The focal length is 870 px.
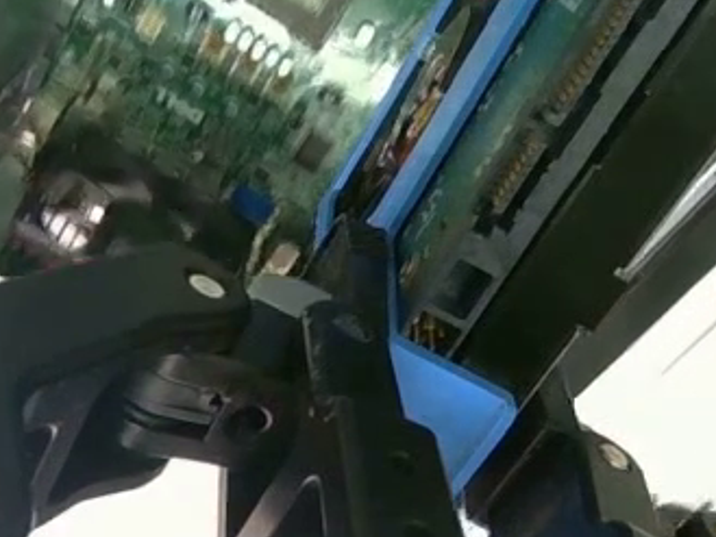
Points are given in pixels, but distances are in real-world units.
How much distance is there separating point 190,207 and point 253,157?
0.067 m

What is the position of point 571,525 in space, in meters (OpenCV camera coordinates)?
(0.028, 0.033, 0.108)

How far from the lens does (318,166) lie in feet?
1.534

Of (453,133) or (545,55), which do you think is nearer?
(545,55)

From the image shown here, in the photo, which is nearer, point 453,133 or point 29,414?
point 29,414

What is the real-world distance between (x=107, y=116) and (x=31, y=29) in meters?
0.060

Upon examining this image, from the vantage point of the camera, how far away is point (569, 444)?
12.2cm

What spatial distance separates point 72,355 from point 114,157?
332 millimetres

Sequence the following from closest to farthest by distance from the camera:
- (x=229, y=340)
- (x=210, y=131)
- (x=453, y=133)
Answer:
(x=229, y=340)
(x=453, y=133)
(x=210, y=131)

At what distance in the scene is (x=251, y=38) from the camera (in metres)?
0.431

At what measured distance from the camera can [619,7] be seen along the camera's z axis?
4.41 inches

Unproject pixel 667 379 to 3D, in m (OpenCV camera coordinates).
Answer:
(0.202, 0.073, 0.555)

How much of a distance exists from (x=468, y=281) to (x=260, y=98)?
0.339 m

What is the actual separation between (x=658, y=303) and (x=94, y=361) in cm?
26.7

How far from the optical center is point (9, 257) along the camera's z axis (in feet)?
1.097

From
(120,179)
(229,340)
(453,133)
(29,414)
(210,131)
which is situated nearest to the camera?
(29,414)

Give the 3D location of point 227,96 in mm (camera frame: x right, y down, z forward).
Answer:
(-65, -86, 448)

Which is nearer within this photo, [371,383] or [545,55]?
[371,383]

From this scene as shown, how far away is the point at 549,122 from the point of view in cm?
11.8

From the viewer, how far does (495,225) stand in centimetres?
12.3

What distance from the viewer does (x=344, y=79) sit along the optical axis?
1.452 ft

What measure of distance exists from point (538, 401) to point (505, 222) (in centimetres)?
3.0

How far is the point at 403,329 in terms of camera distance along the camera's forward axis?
0.127 meters
